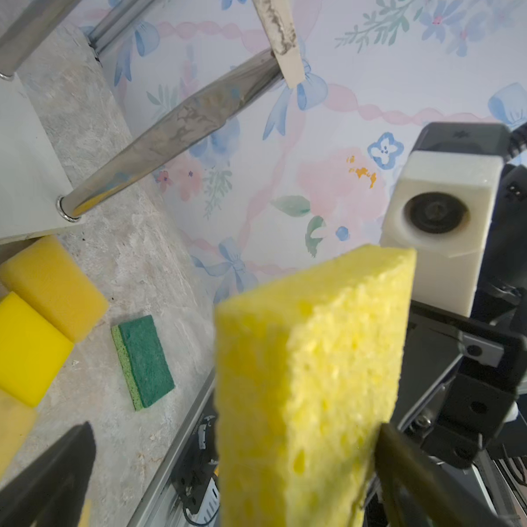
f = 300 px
Find the true width of the yellow sponge at (41, 273).
A) 12.7cm
B) 6.8cm
B
Which sits in front relative to the camera, the metal post at (202, 114) or the yellow sponge at (41, 273)?
A) the metal post
B) the yellow sponge
A
